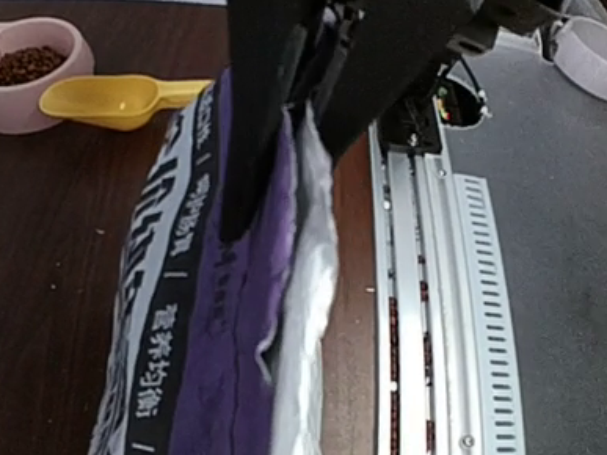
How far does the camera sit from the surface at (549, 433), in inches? Depth: 16 inches.
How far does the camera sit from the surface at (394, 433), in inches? Depth: 15 inches.
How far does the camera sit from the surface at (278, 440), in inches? Depth: 3 inches.
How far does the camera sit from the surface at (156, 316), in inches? Depth: 6 inches.
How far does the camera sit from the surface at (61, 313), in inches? Depth: 16 inches.
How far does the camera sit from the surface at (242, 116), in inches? Depth: 4 inches.
